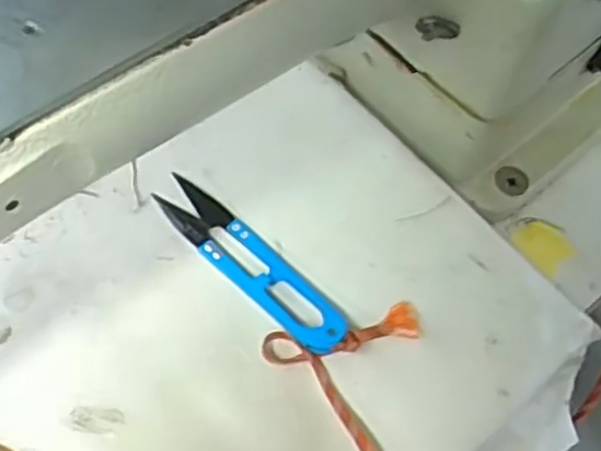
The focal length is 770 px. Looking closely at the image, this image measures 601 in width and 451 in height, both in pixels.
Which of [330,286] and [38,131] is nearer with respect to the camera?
[38,131]

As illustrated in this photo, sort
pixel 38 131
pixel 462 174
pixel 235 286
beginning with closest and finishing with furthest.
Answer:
pixel 38 131 < pixel 235 286 < pixel 462 174

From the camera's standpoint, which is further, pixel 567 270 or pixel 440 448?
pixel 567 270

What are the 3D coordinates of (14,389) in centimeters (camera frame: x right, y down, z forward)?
(-10.8, 6.2, 29.1)

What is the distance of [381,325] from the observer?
0.30m

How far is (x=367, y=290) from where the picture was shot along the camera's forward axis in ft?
1.01

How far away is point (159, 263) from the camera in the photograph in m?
0.32

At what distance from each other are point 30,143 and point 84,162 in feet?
0.06

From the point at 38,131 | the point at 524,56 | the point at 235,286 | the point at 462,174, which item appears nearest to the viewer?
the point at 38,131

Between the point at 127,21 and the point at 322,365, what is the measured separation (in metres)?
0.15

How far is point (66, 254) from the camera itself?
1.053 ft

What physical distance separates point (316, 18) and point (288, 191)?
0.11 meters

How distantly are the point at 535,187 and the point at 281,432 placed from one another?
0.558 ft

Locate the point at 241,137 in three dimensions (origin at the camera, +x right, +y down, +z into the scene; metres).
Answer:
(-0.026, -0.039, 0.338)

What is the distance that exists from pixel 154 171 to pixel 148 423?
10.9 centimetres

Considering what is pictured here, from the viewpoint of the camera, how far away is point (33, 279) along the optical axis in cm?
31.5

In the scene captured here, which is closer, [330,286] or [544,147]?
[330,286]

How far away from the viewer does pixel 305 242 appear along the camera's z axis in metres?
0.32

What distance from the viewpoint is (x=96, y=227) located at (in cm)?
32.6

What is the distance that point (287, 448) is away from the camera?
28.2 cm

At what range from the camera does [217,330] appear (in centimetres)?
30.1

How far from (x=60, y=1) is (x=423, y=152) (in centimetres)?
18.5

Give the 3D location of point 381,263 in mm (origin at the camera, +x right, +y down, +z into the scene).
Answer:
(33, 15, 313)
